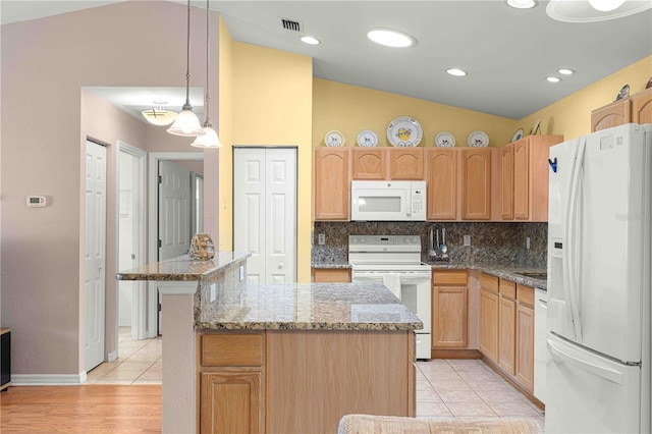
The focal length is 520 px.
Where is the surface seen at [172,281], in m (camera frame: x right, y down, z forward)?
(-0.69, 0.29, 2.37)

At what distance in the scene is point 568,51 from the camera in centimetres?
346

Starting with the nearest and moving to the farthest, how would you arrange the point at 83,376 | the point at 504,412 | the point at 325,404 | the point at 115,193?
the point at 325,404, the point at 504,412, the point at 83,376, the point at 115,193

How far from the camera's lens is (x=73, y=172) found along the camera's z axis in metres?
4.32

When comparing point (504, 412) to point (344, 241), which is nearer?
point (504, 412)

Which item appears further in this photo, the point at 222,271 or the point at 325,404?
the point at 222,271

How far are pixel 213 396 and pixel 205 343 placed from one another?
0.25m

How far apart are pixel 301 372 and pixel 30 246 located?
3020 mm

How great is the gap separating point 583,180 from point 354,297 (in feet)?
4.61

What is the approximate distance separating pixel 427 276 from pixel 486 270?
22.9 inches

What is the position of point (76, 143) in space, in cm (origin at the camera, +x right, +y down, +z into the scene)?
(-206, -61, 434)

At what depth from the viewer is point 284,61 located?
4.84m

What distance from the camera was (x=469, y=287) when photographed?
16.8ft

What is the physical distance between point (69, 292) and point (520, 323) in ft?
11.8

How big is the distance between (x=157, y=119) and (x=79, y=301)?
1642 millimetres

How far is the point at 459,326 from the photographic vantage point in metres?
5.11

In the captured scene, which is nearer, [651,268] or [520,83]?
[651,268]

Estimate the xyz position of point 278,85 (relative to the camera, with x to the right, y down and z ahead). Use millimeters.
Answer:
(-438, -1220, 4844)

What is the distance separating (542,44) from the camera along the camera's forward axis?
3.42 metres

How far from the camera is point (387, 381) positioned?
2438 millimetres

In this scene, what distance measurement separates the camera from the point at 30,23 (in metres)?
4.34

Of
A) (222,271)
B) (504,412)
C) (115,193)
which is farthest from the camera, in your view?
(115,193)

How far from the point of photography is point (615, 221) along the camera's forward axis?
2516mm
